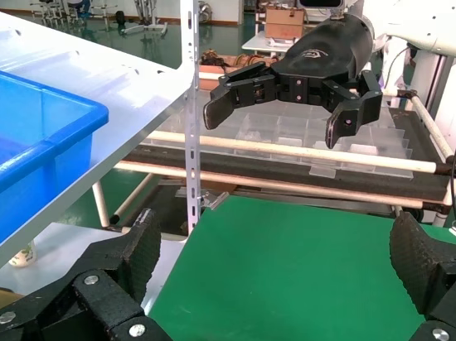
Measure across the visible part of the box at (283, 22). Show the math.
Real size: about 26.7 cm
Edge pixels: (266, 22), (303, 24)
Apparent size = sqrt((303 - 266)^2 + (24 - 22)^2) = 37 px
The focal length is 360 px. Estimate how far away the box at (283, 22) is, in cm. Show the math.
Distance = focal length * real size / apparent size = 360 * 26.7 / 37 = 259.8 cm
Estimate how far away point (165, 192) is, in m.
1.328
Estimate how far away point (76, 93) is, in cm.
48.6
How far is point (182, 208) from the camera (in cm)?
125.2
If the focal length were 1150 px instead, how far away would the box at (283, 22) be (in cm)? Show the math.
Distance = focal length * real size / apparent size = 1150 * 26.7 / 37 = 829.9 cm
